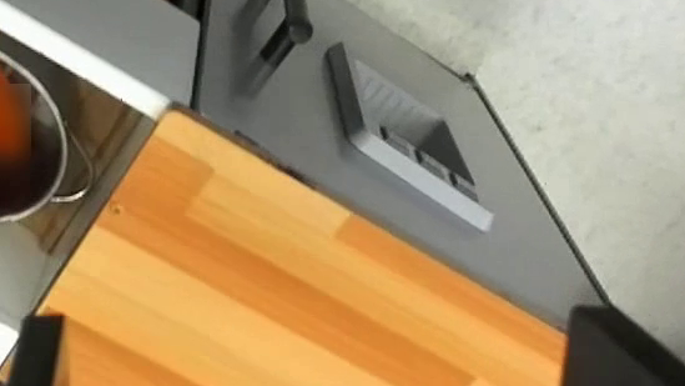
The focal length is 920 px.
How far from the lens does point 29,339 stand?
134 mm

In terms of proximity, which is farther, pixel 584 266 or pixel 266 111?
pixel 584 266

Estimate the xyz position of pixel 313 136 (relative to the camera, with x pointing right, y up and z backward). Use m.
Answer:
(-0.017, 0.031, -0.508)

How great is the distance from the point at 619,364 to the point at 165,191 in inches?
12.64

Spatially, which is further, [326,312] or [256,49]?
[256,49]

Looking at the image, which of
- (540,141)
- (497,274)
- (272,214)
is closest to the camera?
(272,214)

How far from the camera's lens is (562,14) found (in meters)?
0.995

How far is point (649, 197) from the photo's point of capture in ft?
3.574

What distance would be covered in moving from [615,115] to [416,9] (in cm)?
24.4

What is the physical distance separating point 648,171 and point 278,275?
27.74 inches

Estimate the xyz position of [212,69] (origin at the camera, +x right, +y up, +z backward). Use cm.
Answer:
(-7.1, 6.7, -49.9)

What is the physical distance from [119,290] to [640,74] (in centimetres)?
71.8

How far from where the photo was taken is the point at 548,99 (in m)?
1.032

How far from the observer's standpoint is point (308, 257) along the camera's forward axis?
1.532 feet

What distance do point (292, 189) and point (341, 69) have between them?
0.690 feet

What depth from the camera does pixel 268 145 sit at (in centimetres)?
45.4

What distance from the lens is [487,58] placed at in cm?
100.8

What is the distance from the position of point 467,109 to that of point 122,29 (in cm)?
46.8

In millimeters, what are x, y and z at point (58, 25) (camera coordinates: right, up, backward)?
(-134, 80, -423)

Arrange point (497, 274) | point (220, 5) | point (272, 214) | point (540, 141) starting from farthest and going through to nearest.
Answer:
point (540, 141) → point (220, 5) → point (497, 274) → point (272, 214)

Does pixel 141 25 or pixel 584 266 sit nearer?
pixel 141 25

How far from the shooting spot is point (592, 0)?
99.1 cm

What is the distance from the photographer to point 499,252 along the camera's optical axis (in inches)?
21.70
